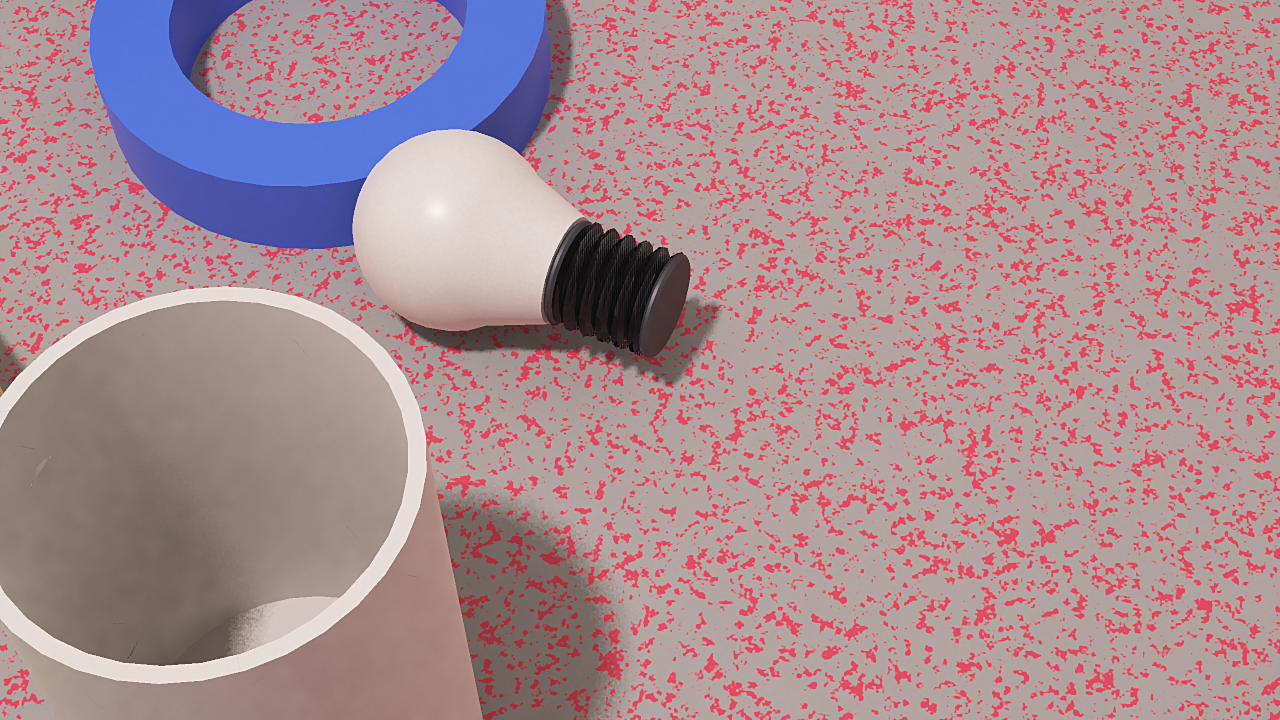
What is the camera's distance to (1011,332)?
473 millimetres

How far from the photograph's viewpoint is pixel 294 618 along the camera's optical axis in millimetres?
428

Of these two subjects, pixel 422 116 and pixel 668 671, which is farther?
pixel 422 116

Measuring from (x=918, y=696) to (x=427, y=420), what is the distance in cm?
13.0

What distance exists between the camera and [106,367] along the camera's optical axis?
0.35m

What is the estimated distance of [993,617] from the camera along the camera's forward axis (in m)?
0.43

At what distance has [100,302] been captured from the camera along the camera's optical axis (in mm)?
484

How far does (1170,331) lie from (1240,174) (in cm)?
5.4

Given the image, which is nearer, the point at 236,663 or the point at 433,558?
the point at 236,663

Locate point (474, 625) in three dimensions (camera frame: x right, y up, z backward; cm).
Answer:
(-3.6, -5.8, -43.1)

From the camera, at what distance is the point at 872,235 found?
491 millimetres

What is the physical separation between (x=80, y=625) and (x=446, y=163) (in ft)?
0.44

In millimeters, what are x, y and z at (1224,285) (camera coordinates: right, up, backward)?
(141, 18, -479)

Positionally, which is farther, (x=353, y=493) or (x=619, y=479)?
(x=619, y=479)

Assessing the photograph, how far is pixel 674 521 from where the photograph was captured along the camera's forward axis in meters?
0.45

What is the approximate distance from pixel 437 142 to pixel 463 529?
0.288 feet

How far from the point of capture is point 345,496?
0.39 metres

